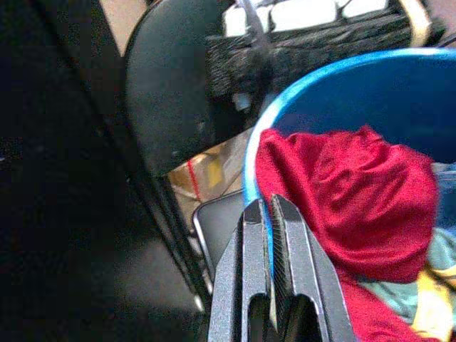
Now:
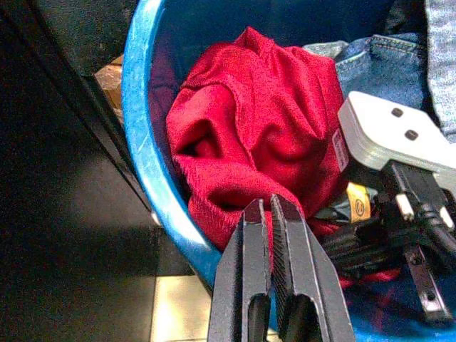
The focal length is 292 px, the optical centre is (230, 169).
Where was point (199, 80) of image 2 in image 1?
hidden
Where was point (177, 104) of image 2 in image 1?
hidden
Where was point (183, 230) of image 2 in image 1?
out of view
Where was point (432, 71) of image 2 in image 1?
out of view
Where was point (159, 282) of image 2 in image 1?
out of view
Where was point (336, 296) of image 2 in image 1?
on the gripper
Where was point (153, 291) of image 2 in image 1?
out of view
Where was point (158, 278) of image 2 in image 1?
out of view
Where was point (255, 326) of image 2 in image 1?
on the gripper
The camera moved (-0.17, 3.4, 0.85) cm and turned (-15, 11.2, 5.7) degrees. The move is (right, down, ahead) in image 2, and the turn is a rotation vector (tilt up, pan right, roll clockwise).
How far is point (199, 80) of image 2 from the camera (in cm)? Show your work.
In image 1: hidden, so can't triangulate
Depth by eye ≈ 18.1 cm
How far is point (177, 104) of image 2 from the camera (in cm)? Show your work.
In image 1: hidden, so can't triangulate
Depth by eye ≈ 17.0 cm
